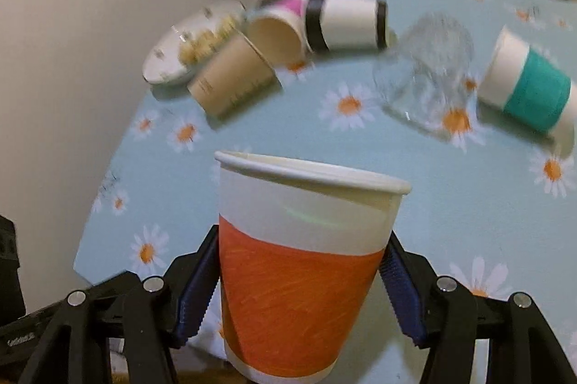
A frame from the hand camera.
true length of the brown cup at (236, 72): 8.5 centimetres
the brown cup at (236, 72)/the teal-banded cup at (521, 83) farther from lens: The brown cup
dist the brown cup at (236, 72) to the teal-banded cup at (521, 83): 27.1 centimetres
